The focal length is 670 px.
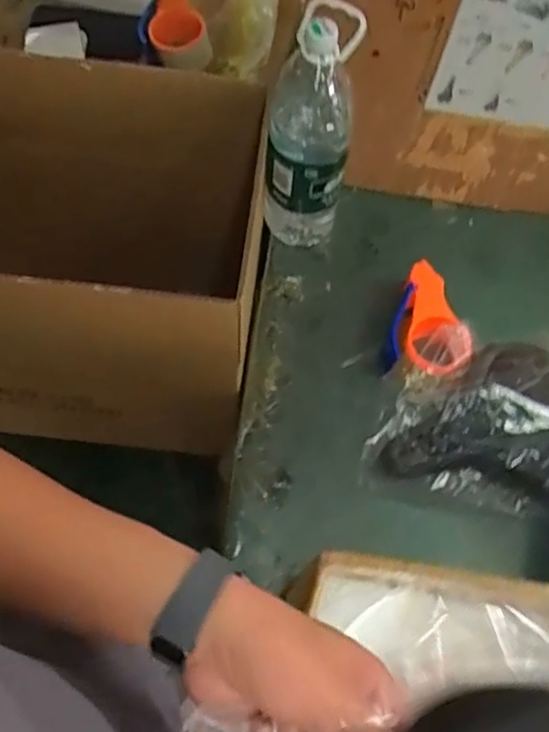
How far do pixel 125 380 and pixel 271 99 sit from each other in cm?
37.0

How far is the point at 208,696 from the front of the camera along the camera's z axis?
13.89 inches

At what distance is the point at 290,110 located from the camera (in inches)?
29.45

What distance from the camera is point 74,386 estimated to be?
2.807 feet

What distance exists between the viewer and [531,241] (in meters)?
0.923

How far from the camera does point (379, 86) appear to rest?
75.7cm

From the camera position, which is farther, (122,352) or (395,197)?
(395,197)

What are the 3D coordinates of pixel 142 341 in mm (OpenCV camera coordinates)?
(-141, -26, 710)

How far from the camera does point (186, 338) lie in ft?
2.279

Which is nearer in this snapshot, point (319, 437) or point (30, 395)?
point (319, 437)

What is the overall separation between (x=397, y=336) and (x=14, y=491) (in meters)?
0.545

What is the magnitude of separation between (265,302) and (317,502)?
0.867ft

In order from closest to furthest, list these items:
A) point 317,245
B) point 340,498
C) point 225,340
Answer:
point 225,340
point 340,498
point 317,245

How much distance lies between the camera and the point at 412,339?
830mm

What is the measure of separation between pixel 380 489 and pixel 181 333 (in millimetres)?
302

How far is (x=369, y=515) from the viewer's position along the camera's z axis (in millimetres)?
787

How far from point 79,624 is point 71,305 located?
359 mm

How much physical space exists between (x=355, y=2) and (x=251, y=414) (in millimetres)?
466

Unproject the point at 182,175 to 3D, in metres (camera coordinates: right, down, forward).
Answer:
(-0.135, -0.279, 0.967)

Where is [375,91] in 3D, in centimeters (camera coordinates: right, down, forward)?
(11.7, -31.8, 76.2)

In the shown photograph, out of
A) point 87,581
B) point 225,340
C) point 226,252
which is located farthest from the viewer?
point 226,252

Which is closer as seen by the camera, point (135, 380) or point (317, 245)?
point (135, 380)

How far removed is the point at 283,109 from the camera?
748 mm
